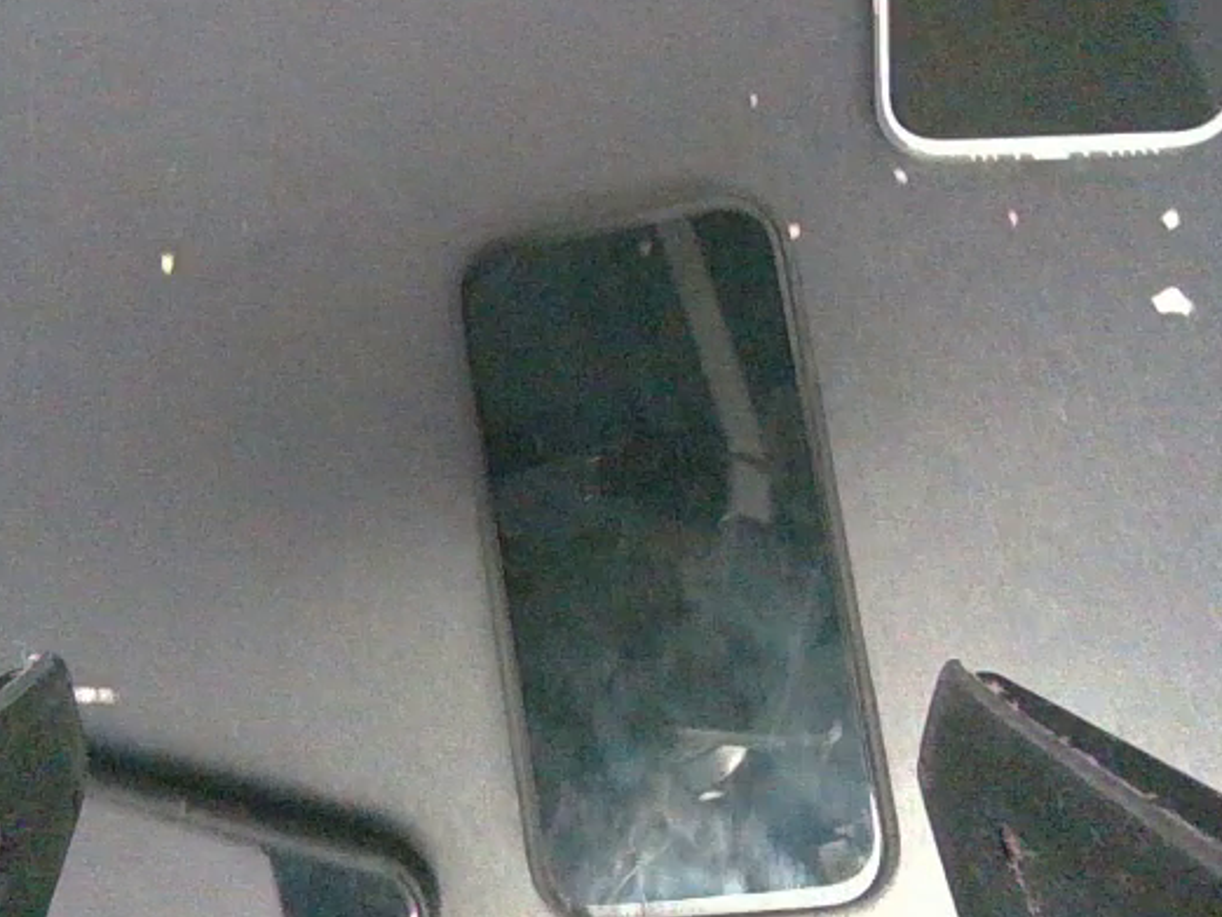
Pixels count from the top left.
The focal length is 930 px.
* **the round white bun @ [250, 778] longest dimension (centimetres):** not in the image
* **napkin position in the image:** napkin not found
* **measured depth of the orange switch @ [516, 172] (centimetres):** no orange switch in this image
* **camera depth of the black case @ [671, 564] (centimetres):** 20.4
